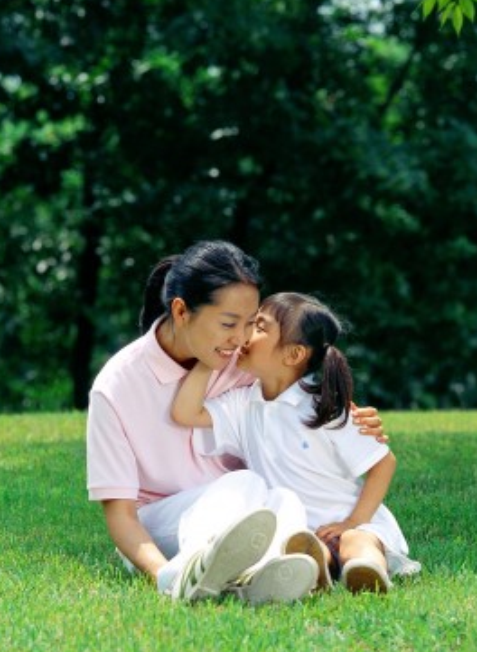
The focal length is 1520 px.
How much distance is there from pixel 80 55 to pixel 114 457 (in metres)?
16.1

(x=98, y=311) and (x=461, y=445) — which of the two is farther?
(x=98, y=311)

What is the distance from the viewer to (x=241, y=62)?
2171 cm

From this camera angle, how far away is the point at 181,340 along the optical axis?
20.0 feet

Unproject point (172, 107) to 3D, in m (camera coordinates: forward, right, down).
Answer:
(22.34, -0.97, -3.22)

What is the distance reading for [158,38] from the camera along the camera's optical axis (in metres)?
21.0

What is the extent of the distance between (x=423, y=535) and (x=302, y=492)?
1.28 m

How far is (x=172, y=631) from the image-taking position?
5028mm

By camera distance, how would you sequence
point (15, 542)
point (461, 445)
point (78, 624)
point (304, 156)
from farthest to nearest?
point (304, 156) → point (461, 445) → point (15, 542) → point (78, 624)

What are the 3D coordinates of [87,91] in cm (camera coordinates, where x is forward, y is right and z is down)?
(2268, -226, -352)

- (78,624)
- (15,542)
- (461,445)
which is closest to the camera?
(78,624)

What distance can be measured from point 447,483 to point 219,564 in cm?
370

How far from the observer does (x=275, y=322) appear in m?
6.04

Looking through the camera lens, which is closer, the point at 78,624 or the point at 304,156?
the point at 78,624

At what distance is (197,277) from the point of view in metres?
5.93

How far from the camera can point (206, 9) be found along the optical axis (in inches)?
799

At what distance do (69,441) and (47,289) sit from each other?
1415cm

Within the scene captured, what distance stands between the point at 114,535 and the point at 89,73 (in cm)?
1719

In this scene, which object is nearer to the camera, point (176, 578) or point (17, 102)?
point (176, 578)

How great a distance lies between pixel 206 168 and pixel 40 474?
1362 cm

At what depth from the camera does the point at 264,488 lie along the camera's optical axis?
5.81 meters

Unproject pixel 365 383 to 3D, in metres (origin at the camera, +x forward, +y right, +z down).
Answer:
(23.72, 1.98, 0.90)

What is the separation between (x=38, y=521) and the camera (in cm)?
768
